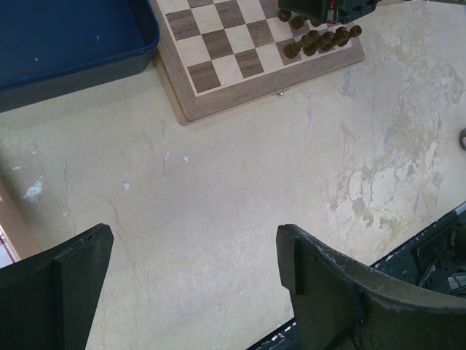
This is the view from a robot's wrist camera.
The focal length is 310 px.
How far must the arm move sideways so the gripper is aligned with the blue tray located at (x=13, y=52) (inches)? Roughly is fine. 7 inches to the left
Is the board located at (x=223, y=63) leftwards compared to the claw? Nope
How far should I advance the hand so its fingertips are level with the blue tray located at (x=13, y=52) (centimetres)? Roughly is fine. Roughly 20 centimetres
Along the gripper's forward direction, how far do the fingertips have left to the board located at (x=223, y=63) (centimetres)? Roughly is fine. Roughly 25 centimetres
